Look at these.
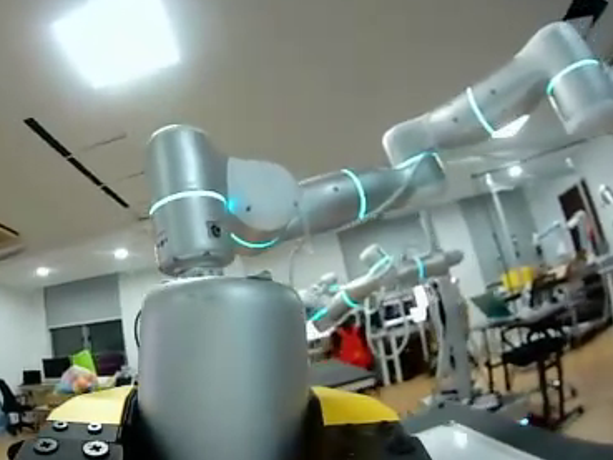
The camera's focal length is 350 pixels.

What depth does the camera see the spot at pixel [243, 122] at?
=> approximately 267 cm
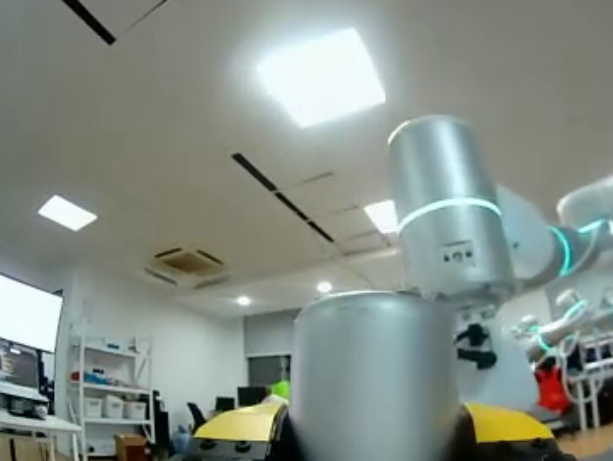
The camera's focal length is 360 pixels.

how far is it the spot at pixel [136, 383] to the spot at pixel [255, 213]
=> approximately 320 cm
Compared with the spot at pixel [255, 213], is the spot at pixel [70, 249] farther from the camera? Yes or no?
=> yes
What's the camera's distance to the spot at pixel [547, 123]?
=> approximately 214 cm
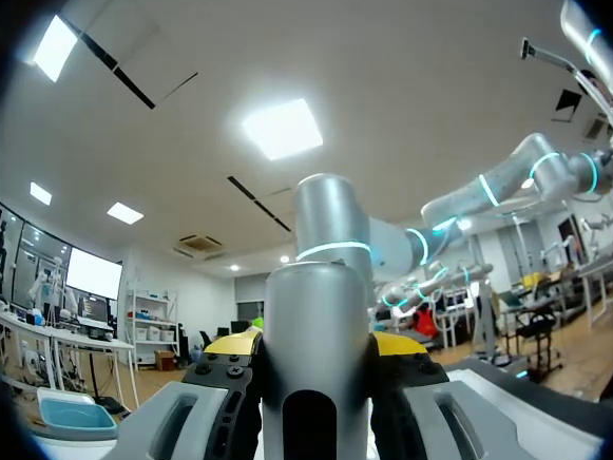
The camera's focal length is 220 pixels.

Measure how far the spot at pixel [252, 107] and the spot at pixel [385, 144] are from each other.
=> approximately 141 cm
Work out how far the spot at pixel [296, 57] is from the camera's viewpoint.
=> approximately 131 cm
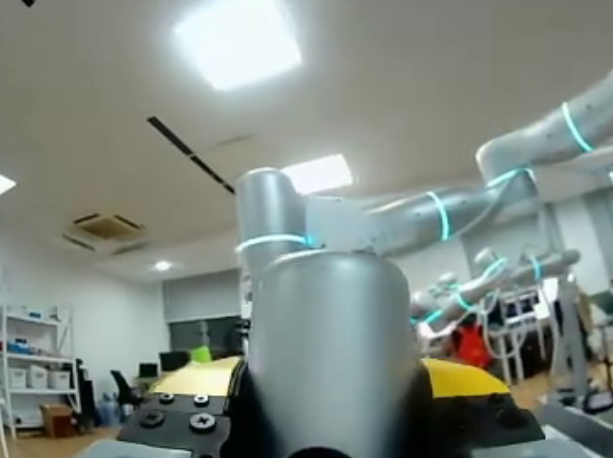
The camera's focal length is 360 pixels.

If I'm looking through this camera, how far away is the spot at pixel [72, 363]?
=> approximately 383 cm
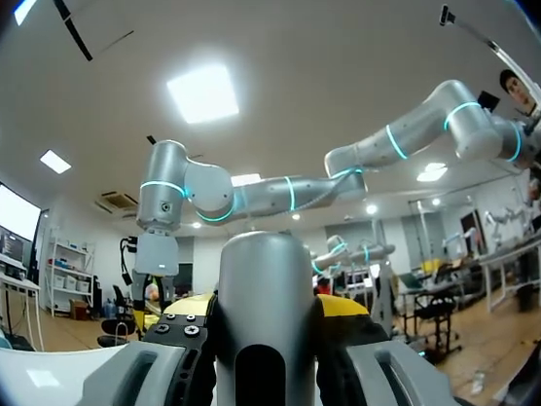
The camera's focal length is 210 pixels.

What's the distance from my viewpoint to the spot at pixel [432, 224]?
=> approximately 403 cm
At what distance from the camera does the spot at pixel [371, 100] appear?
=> approximately 188 cm
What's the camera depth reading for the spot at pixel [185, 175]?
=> approximately 40 cm
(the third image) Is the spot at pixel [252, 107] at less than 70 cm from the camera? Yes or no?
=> no
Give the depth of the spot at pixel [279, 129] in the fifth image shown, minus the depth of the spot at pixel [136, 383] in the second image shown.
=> -211 cm
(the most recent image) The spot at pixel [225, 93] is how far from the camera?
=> approximately 172 cm
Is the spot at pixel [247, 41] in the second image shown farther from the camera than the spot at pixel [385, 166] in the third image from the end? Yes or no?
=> no
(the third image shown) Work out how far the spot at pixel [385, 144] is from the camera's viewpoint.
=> approximately 219 cm
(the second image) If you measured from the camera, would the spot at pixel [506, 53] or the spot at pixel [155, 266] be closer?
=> the spot at pixel [506, 53]
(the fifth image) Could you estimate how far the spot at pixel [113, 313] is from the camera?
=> approximately 333 cm
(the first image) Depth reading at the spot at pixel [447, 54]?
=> approximately 243 cm
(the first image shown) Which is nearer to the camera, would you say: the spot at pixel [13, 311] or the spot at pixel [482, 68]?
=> the spot at pixel [482, 68]
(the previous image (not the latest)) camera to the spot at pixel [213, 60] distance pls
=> approximately 188 cm
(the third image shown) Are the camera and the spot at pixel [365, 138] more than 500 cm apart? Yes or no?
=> no
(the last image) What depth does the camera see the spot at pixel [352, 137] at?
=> approximately 244 cm
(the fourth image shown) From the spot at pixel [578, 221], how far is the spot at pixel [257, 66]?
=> approximately 540 cm
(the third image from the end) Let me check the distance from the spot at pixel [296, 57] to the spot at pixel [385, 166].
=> approximately 168 cm
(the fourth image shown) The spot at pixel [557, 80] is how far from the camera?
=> approximately 224 cm
